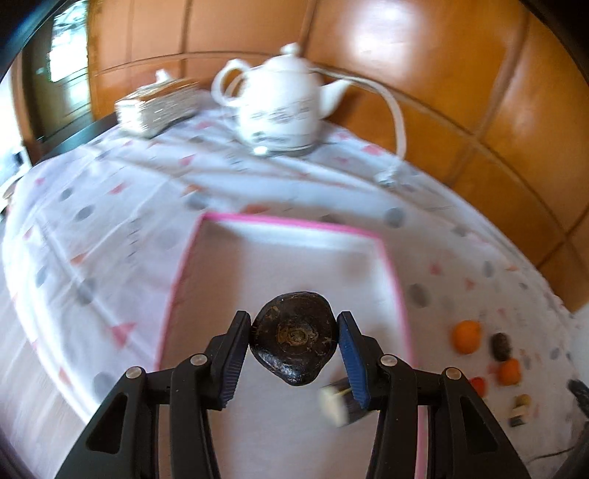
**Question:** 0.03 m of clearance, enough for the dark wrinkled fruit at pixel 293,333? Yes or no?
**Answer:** no

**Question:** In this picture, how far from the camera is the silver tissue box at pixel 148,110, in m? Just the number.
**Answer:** 0.304

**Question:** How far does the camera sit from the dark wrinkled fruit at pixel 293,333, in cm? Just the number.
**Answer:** 10.4

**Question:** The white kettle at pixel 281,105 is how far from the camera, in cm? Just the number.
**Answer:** 28.1

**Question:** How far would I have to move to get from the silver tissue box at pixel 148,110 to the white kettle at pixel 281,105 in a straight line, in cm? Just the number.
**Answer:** 27.2

